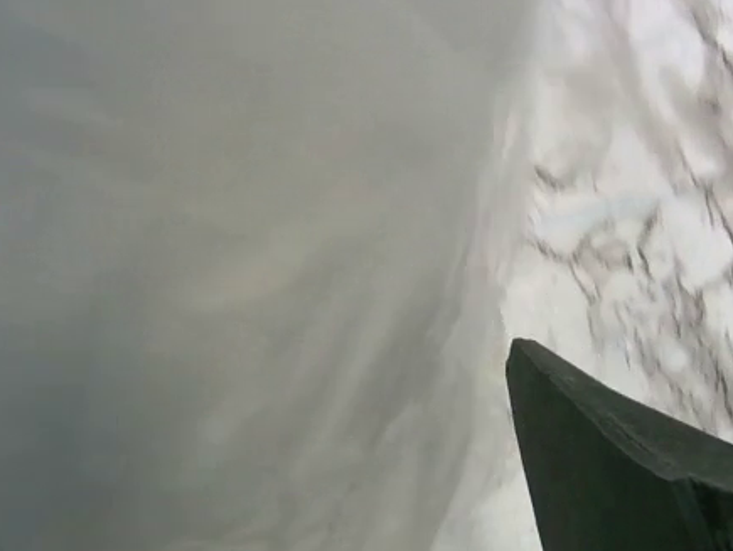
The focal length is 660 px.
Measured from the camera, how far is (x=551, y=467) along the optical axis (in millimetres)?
119

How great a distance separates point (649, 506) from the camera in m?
0.079

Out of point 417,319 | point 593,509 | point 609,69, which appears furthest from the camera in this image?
point 609,69

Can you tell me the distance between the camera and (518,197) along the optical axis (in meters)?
0.314

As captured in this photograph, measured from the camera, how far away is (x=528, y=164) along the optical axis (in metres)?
0.316

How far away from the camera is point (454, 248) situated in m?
0.303

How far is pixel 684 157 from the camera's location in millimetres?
308

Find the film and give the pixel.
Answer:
[157, 199]

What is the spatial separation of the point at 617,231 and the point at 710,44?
4.04 inches

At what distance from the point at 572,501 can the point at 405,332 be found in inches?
7.11

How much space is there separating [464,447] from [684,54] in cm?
21.4

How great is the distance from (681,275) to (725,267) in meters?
0.020

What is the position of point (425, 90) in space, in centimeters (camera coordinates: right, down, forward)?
(2.7, -8.5, 30.4)

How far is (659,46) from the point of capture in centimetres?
31.7

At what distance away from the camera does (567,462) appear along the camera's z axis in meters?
0.109

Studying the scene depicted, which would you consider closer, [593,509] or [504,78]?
[593,509]

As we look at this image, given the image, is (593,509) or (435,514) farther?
(435,514)

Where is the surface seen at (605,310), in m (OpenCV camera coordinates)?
(0.109, 0.016, 0.303)
